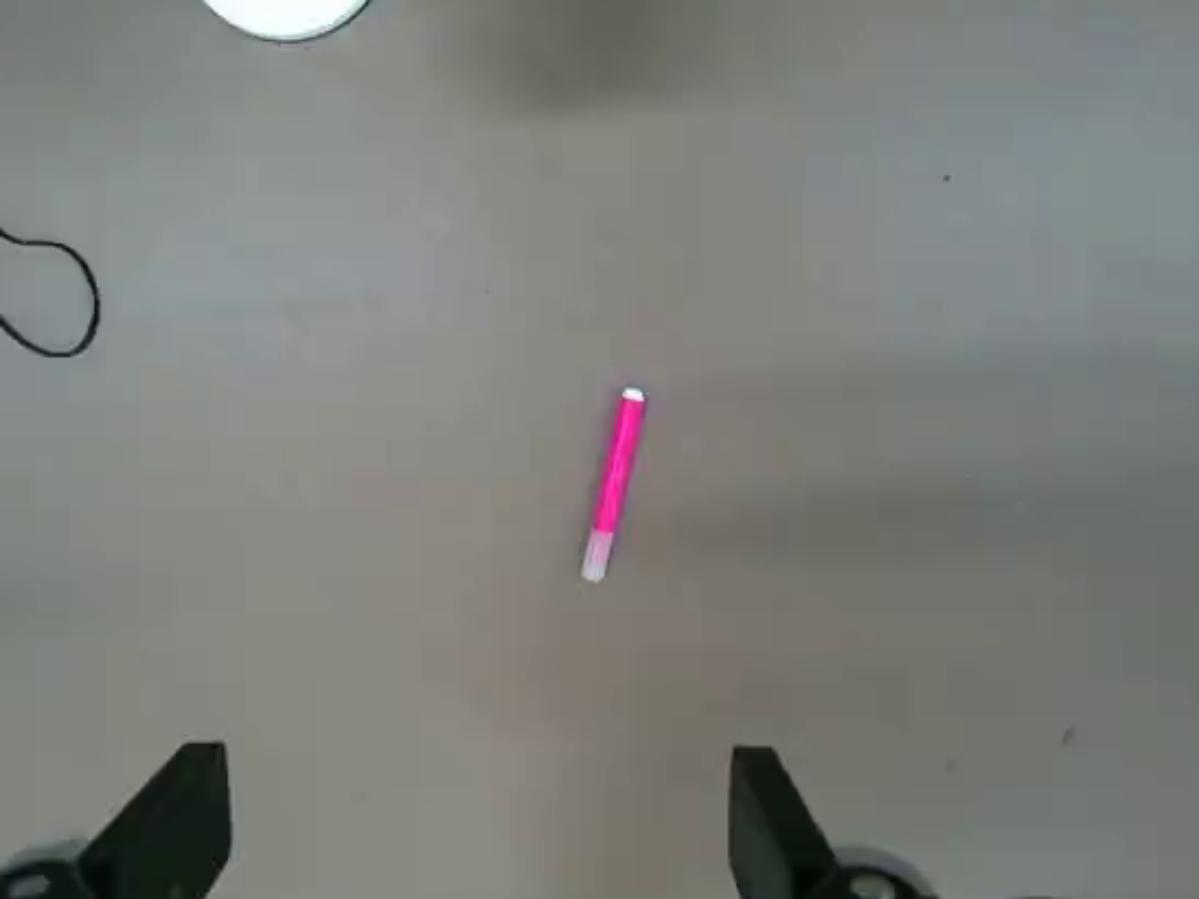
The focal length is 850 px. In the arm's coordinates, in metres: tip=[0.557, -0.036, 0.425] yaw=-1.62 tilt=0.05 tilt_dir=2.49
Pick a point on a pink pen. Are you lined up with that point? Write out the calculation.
Pink pen: pixel (610, 483)
Where the gripper would land: (544, 455)
Gap right in the image: about 0.044 m
Gap up in the image: about -0.017 m
Image right, in the arm's axes = (cos(yaw), sin(yaw)) = (cos(-1.62), sin(-1.62)) = (-0.049, -0.999)
Image up, in the arm's axes = (-sin(yaw), cos(yaw)) = (0.999, -0.049)
Move = gap right * image right + gap up * image up = 0.044 * (-0.049, -0.999) + (-0.017) * (0.999, -0.049) = (-0.019, -0.043) m
Target = tip + move = (0.557, -0.036) + (-0.019, -0.043) = (0.538, -0.079) m
Length of the move = sqrt((-0.019)^2 + (-0.043)^2) = 0.047 m
Lined up (within 0.02 m)? 0.047 >= 0.02, so no
